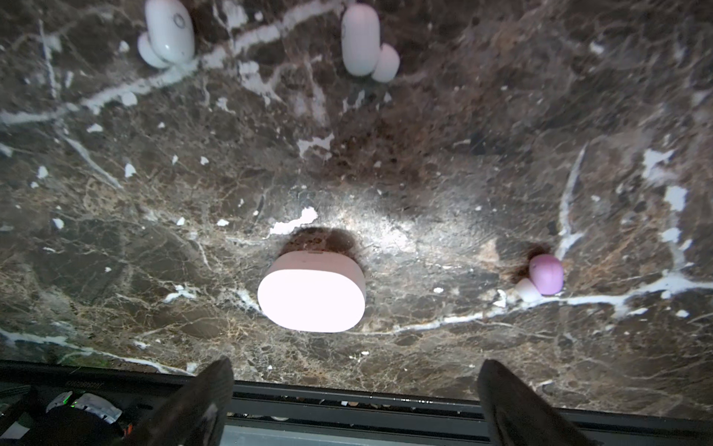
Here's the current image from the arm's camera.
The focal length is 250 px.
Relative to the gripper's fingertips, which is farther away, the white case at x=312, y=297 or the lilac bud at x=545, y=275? the lilac bud
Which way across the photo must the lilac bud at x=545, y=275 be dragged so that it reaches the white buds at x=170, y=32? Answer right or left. left
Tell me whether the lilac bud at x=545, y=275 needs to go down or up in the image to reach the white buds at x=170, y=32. up
